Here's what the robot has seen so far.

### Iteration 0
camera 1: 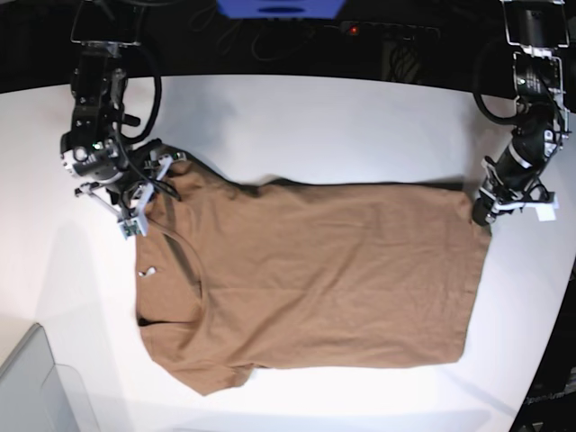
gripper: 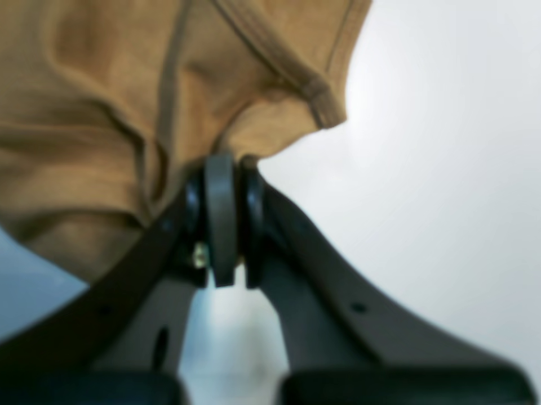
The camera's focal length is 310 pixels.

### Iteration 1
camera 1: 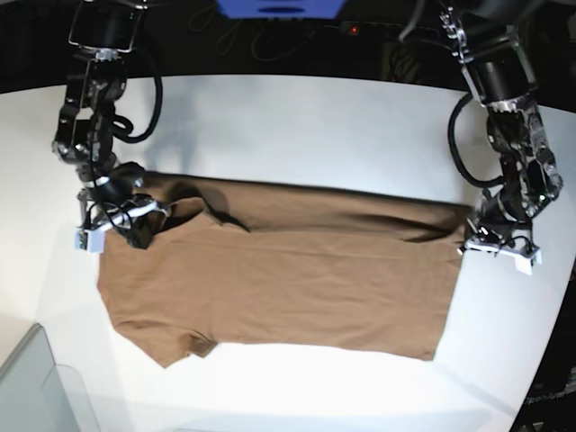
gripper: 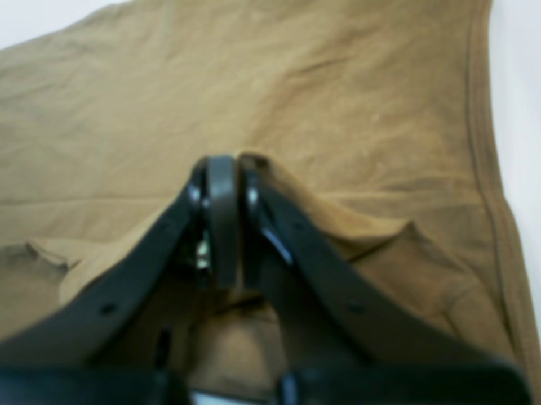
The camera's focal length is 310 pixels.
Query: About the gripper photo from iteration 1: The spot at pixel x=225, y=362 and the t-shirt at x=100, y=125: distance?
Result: 20.2 cm
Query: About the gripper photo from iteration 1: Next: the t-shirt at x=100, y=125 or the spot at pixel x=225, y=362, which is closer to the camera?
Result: the spot at pixel x=225, y=362
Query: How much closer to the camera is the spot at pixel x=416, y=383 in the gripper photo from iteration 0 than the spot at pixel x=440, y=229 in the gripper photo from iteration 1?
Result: 11.6 cm
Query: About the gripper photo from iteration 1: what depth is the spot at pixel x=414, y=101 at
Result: 18.1 cm
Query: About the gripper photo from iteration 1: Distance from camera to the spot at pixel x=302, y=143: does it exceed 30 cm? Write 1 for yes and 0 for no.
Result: 0
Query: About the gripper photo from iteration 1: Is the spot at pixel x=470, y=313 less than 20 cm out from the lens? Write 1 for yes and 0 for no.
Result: 1
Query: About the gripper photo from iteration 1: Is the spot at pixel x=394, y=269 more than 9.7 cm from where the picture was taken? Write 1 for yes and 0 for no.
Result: 1
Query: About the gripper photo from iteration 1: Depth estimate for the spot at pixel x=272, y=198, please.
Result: 9.4 cm
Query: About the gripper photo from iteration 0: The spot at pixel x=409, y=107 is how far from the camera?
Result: 14.5 cm
